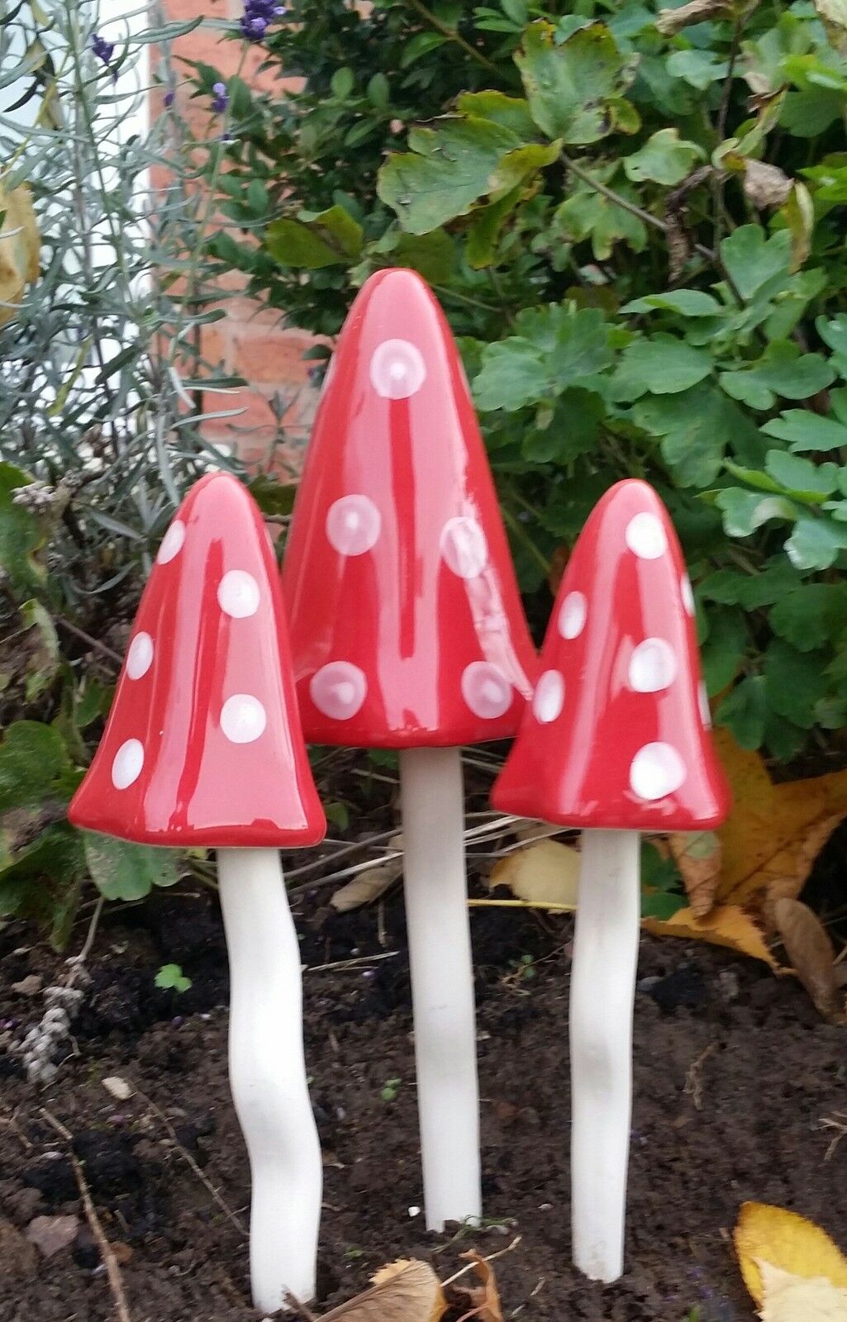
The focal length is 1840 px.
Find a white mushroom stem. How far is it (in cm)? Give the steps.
Position in the image: (440, 982)
Opposite edges: (428, 748), (452, 1220)
Span in the image = √((452 − 428)² + (1220 − 748)²) = 473 px
True span ≈ 14.9 cm
Distance from the camera = focal length × true span / span in the image = 1840 × 14.9 / 473 = 58.0 cm
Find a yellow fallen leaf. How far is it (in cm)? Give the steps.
Position in the image: (716, 929)
Opposite edges: (644, 919), (764, 940)
Span in the image = √((764 − 644)² + (940 − 919)²) = 122 px
True span ≈ 4.9 cm
Distance from the camera = focal length × true span / span in the image = 1840 × 4.9 / 122 = 73.9 cm
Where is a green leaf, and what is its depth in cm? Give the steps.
Position in the image: (443, 171)
Opposite edges: (392, 209), (507, 129)
Span in the image = √((507 − 392)² + (209 − 129)²) = 140 px
True span ≈ 4.7 cm
Distance from the camera = focal length × true span / span in the image = 1840 × 4.7 / 140 = 61.8 cm
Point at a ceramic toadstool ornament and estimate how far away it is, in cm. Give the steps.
Position in the image: (408, 653)
Opposite edges: (382, 277), (454, 1215)
Span in the image = √((454 − 382)² + (1215 − 277)²) = 941 px
True span ≈ 28.1 cm
Distance from the camera = focal length × true span / span in the image = 1840 × 28.1 / 941 = 54.9 cm
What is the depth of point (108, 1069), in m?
0.688
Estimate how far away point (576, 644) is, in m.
0.523
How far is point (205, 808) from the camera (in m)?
0.500
